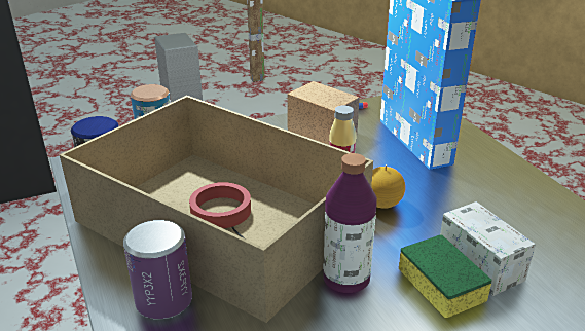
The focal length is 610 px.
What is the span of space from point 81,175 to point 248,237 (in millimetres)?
257

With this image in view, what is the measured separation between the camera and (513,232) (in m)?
0.842

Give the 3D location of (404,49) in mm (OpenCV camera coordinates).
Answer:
(207, -214, 1133)

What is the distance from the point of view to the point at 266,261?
0.745 m

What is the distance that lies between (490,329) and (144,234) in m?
0.459

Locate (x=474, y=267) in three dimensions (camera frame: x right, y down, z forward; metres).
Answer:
(0.249, 0.140, 0.821)

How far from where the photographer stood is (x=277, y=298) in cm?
79.6

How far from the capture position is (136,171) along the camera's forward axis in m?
1.055

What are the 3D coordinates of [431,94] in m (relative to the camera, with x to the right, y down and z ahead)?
(0.243, -0.125, 1.066)

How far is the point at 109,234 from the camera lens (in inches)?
37.02

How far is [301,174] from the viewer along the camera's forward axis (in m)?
1.008

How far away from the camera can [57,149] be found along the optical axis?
9.014 ft

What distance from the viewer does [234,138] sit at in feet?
3.509

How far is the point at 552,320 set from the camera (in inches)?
31.05

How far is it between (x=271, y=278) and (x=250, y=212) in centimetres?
23.5

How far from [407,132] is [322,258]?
404 mm
